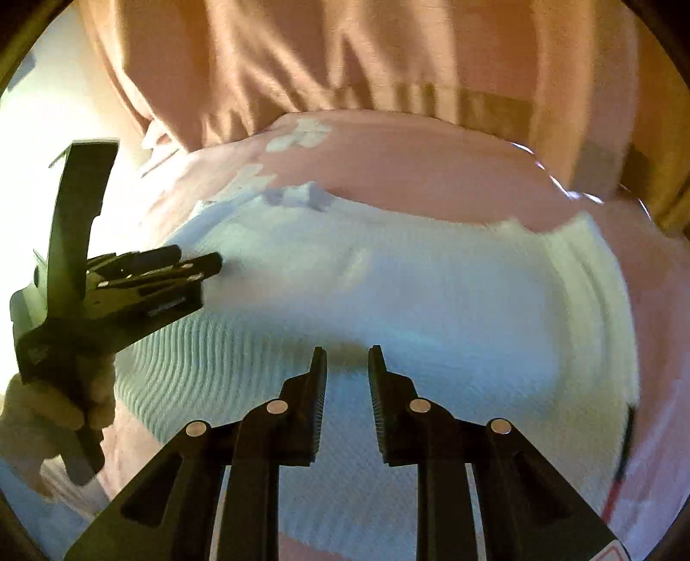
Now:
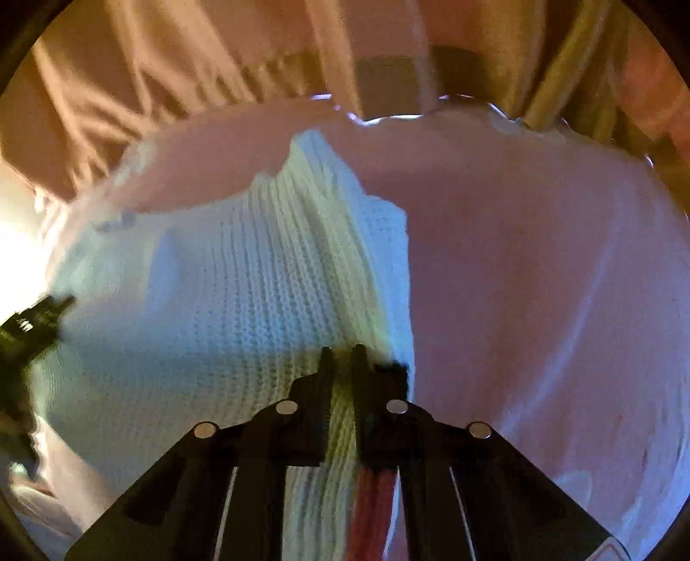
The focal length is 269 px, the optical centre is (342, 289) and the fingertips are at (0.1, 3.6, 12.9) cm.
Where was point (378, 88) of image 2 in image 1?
[589, 171]
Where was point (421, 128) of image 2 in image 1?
[606, 214]
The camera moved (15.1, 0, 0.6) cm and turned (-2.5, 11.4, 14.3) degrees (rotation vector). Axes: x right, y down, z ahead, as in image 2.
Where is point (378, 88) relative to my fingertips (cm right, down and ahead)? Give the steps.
In image 1: (589, 171)
Lens distortion: too large to triangulate
Depth ~ 20.0 cm
Right of the camera ~ 3.5 cm
Down from the camera ~ -19.1 cm
Offset = (right, down, depth) - fingertips = (3.5, -19.1, 20.0) - (0.1, 3.6, 12.9) = (3.4, -22.7, 7.1) cm
Between the fingers? no
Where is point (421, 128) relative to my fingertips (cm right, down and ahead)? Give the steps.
In image 1: (606, 214)
Lens distortion: too large to triangulate
Depth ~ 23.2 cm
Right of the camera ~ 8.2 cm
Down from the camera ~ -16.7 cm
Offset = (right, down, depth) - fingertips = (8.2, -16.7, 23.2) - (0.1, 3.6, 12.9) = (8.1, -20.3, 10.3) cm
Between the fingers? no
